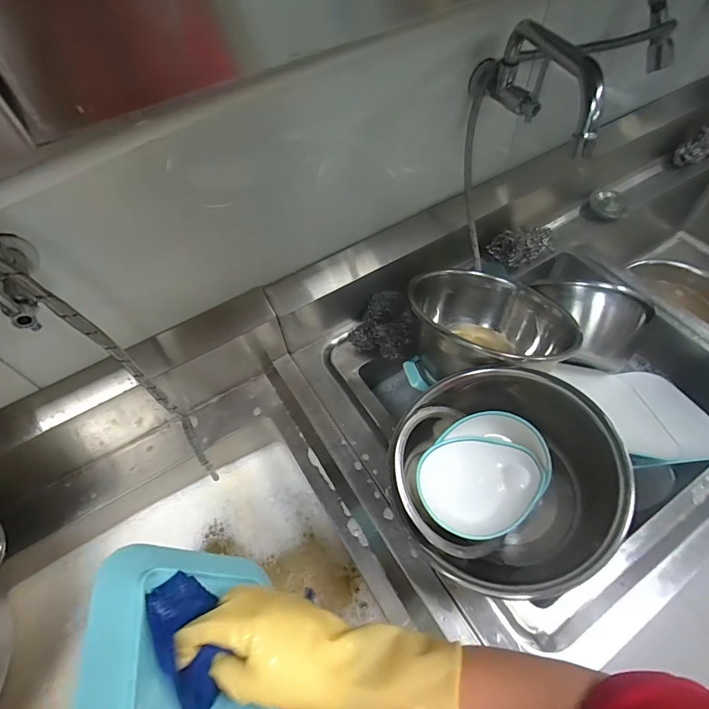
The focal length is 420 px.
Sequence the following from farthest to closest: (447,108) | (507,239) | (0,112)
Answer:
1. (507,239)
2. (447,108)
3. (0,112)

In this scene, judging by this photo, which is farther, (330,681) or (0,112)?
(330,681)

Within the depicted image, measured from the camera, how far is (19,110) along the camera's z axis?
117mm

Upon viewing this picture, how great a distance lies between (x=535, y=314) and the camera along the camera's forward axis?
0.651 meters

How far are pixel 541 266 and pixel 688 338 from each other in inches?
11.35

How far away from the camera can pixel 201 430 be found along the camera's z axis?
2.152 ft

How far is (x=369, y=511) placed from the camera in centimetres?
56.2

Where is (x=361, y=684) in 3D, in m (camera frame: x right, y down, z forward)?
(0.005, 0.256, 0.325)

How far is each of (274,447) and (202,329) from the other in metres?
0.248

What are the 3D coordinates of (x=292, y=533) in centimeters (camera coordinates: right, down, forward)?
(-9.8, 28.4, 66.5)

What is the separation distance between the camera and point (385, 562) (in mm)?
534

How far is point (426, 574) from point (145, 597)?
31.2 centimetres

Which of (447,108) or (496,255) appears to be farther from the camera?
(496,255)

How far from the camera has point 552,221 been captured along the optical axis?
0.935 metres

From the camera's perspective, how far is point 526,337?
668 millimetres

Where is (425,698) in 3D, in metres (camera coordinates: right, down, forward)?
(0.053, 0.257, 0.314)

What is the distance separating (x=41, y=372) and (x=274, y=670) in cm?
45.6

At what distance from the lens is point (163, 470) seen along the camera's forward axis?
2.168 ft

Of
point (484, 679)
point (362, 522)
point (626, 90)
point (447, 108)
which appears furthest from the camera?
point (626, 90)

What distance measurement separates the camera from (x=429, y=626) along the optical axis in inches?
19.38

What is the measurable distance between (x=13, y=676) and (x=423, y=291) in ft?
2.631

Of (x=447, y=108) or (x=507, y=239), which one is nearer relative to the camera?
(x=447, y=108)

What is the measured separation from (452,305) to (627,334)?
0.311 m
